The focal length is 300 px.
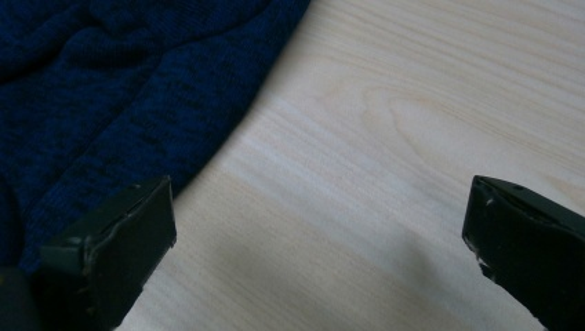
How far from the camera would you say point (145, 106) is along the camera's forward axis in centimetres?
12.9

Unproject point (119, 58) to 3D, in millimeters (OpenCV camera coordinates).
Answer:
(-83, -51, 143)

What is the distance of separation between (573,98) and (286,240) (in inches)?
5.73

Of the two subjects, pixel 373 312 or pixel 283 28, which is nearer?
pixel 373 312

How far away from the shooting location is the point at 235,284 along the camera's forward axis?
0.361ft

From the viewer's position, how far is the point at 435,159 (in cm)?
12.7

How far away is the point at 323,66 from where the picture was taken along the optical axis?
15.1 cm

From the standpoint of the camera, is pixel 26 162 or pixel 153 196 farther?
pixel 26 162

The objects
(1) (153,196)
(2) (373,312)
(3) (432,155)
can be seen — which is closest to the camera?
(1) (153,196)

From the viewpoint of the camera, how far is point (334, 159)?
129 millimetres

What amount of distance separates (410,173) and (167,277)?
0.104 meters

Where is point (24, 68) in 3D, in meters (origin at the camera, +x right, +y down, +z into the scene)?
(-0.130, -0.047, 0.144)

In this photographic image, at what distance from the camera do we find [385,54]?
0.501ft

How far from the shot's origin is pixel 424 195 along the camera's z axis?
0.121 meters

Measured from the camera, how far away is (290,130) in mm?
136

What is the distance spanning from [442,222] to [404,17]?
0.115 m

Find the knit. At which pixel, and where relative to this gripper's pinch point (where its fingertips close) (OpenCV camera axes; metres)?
(126,90), offset (-0.084, -0.040, 0.023)

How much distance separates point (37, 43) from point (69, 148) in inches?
2.63
